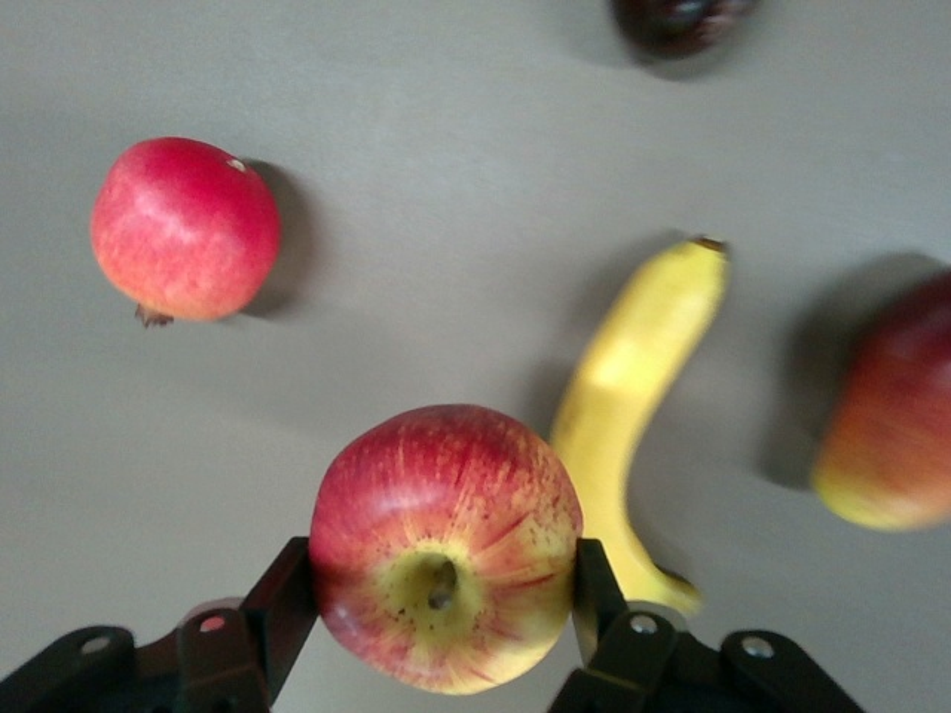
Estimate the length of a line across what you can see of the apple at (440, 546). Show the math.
Actual span ~ 6.4 cm
Opposite edges: (311, 529), (573, 564)
Apparent span = sqrt((573 - 311)**2 + (564 - 529)**2) = 264 px
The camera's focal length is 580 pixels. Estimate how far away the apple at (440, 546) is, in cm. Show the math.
Depth = focal length * actual span / apparent span = 580 * 6.4 / 264 = 14.1 cm
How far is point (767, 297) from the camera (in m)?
0.269
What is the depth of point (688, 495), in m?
0.298
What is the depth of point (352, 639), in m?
0.138
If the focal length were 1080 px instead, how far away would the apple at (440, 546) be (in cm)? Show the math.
Depth = focal length * actual span / apparent span = 1080 * 6.4 / 264 = 26.2 cm
